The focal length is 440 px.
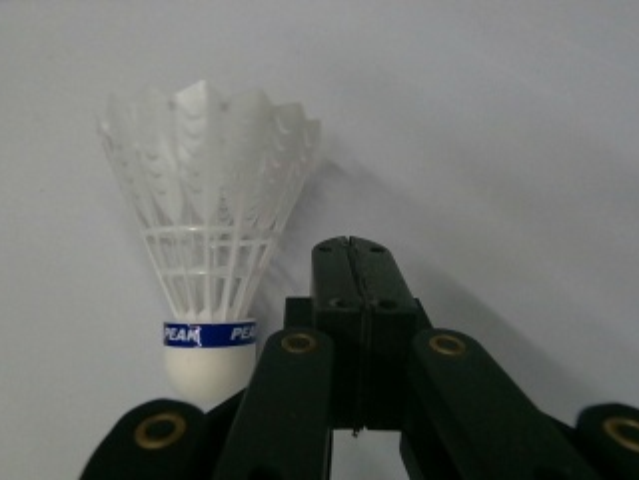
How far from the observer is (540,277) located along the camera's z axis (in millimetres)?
126

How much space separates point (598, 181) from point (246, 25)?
0.146 m

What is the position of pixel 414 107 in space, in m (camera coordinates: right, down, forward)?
(0.033, -0.047, 0.154)

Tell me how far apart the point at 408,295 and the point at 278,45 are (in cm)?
13.7

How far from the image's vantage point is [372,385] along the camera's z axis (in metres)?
0.075

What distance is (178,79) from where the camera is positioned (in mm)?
178

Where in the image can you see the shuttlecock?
[208, 235]

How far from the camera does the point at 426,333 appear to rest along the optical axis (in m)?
0.072

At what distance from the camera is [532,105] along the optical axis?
0.147 metres

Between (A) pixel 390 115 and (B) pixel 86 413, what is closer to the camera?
(B) pixel 86 413

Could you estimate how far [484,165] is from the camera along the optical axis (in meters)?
0.141

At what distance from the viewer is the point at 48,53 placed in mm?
200

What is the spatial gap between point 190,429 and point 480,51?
6.24 inches

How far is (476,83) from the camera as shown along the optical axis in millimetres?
154

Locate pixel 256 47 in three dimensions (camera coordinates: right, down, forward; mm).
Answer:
(-26, -80, 178)

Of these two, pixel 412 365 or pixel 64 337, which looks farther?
pixel 64 337

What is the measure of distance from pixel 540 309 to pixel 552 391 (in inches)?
0.85
